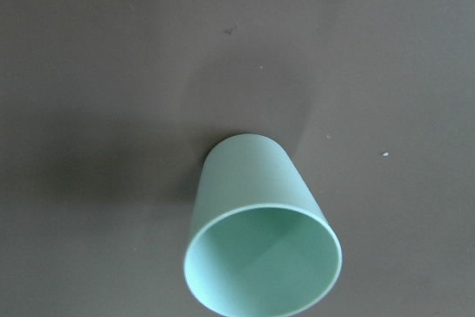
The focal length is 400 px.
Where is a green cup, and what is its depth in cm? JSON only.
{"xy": [260, 252], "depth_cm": 23.5}
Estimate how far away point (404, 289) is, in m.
0.33
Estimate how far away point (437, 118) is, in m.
0.26
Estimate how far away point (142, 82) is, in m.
0.23
